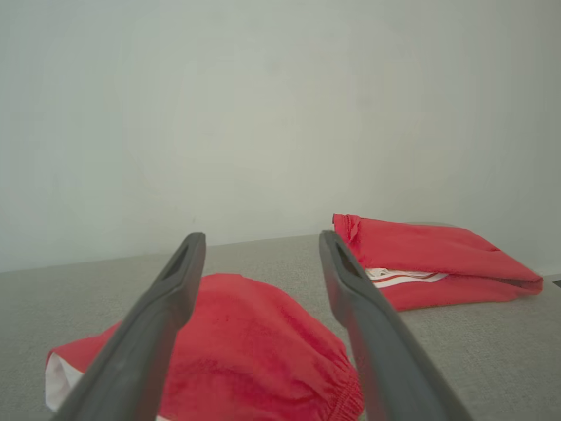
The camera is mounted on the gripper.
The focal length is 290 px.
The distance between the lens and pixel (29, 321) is 0.31 m.
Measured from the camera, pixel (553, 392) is 0.20 m away.
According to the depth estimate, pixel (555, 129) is 0.60 m from the camera.
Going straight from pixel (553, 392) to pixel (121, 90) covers 0.70 m.
